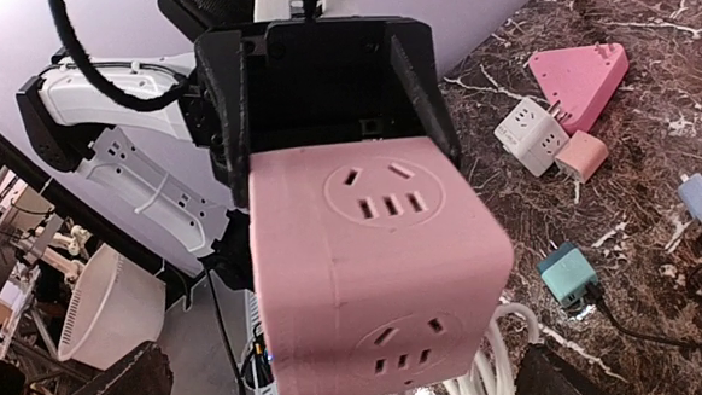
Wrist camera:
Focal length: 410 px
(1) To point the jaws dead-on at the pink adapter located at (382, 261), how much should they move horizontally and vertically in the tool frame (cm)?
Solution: Right: 0.8 cm, then up: 3.3 cm.
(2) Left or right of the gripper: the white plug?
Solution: Right.
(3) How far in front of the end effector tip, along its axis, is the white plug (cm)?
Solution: ~30.6 cm.
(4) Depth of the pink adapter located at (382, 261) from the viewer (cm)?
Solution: ~8.4 cm.
